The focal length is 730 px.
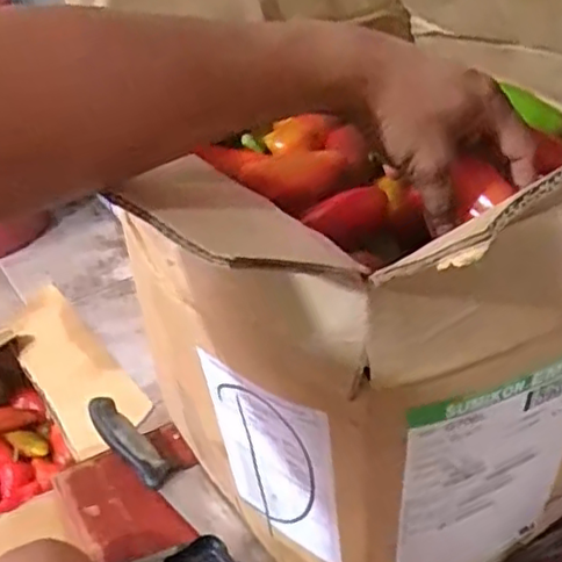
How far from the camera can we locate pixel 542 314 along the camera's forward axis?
0.381 meters

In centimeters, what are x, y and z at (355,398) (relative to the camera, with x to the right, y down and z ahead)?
(3.9, 6.1, 37.2)

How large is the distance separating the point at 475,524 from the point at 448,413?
0.122 m

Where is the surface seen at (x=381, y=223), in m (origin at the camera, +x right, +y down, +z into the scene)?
(0.068, -0.038, 0.494)

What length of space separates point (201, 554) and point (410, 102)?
1.260 feet

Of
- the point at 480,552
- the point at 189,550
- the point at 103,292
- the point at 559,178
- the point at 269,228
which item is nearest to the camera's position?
the point at 559,178

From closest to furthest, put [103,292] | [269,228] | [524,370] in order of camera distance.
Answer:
[269,228] → [524,370] → [103,292]

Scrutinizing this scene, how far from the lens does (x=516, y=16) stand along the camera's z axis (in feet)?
1.769

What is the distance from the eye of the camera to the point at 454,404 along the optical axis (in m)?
0.390

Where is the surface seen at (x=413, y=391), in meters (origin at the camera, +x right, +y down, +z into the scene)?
(0.069, 0.058, 0.374)

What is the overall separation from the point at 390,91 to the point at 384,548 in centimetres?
27.7

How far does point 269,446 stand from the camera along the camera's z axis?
0.453 metres

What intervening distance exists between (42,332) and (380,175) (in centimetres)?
62.2

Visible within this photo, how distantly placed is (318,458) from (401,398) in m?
0.080

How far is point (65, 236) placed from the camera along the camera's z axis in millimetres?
1901

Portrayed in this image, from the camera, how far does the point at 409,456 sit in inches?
15.87

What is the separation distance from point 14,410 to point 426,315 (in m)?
0.826

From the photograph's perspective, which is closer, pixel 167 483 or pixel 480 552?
pixel 480 552

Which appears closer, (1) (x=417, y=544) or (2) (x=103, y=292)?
(1) (x=417, y=544)

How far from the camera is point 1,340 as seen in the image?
1.007 metres

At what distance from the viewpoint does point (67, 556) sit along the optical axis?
0.524 meters

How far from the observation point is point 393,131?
1.323 ft

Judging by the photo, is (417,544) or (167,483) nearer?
(417,544)
